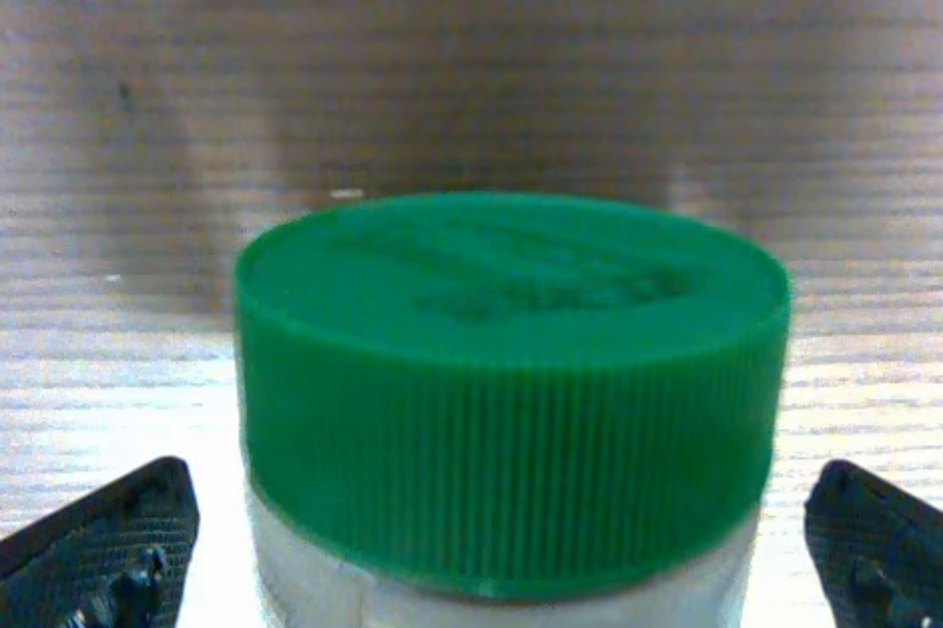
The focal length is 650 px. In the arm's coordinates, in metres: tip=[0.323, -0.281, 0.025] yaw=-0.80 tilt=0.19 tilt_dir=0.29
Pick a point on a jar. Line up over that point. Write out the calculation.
Jar: at (542, 486)
Spot straight below the gripper: (490, 498)
Offset right in the picture ≈ 0.004 m
Offset up in the picture ≈ 0.017 m
Picture right, in the arm's axes = (cos(yaw), sin(yaw)) = (cos(-0.80), sin(-0.80)) = (0.697, -0.717)
Picture up, in the arm's axes = (-sin(yaw), cos(yaw)) = (0.717, 0.697)
Move = offset right × picture right + offset up × picture up = 0.004 × (0.697, -0.717) + 0.017 × (0.717, 0.697) = (0.015, 0.009) m
Target = tip + move = (0.323, -0.281) + (0.015, 0.009) = (0.338, -0.272) m
Length of the move = √(0.015² + 0.009²) = 0.017 m
Lined up to begin with (within 0.02 m)? 0.017 < 0.02, so yes
